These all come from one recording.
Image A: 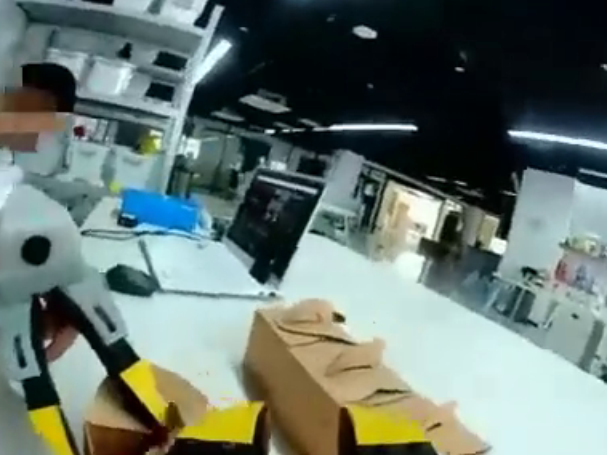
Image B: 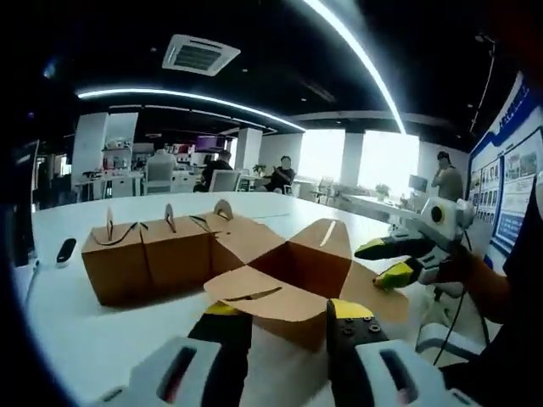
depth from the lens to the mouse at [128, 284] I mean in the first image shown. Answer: Estimated at 49.9 centimetres.
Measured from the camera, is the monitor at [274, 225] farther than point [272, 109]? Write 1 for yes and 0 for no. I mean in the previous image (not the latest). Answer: 0
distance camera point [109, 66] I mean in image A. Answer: It's about 178.0 centimetres away.
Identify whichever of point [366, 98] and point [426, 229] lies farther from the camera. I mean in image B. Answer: Point [366, 98].
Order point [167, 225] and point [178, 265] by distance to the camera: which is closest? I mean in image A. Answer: It looks like point [178, 265] is nearer.
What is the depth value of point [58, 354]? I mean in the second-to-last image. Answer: It's 21.0 centimetres away.
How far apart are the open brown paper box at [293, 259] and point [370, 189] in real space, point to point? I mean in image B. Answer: Just about 458.0 centimetres.
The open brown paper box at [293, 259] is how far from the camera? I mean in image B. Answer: The open brown paper box at [293, 259] sits about 25.1 centimetres away.
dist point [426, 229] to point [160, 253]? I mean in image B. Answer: Best guess: 38.5 centimetres.
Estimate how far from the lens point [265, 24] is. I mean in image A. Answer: I'd say 331.5 centimetres.
